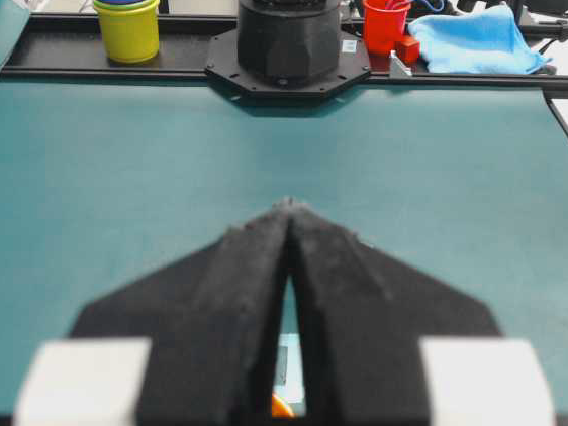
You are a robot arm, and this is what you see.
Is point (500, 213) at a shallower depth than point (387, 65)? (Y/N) Y.
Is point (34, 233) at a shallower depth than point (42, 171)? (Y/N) Y.
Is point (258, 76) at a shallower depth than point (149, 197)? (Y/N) N.
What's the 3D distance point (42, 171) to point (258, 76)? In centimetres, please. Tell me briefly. Point (42, 171) and point (258, 76) sit about 31.1 cm from each other.
